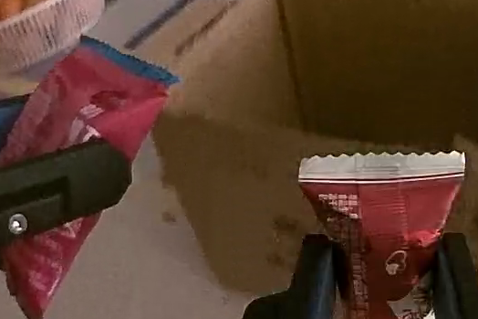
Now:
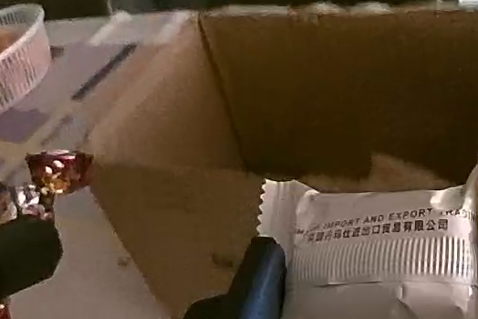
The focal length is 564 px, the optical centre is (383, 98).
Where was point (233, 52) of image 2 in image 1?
[306, 13]
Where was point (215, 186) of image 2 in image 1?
[286, 148]
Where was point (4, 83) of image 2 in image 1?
[54, 26]
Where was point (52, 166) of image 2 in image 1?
moved
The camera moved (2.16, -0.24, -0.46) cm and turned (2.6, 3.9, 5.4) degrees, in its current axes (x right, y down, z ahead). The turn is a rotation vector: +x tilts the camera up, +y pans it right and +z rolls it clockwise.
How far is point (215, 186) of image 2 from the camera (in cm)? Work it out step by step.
Same point in image 1: (286, 148)
Lens distortion: too large to triangulate
Depth ≈ 22.9 cm
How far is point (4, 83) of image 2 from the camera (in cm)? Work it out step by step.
Same point in image 1: (54, 26)
Lens distortion: too large to triangulate
Depth ≈ 61.3 cm
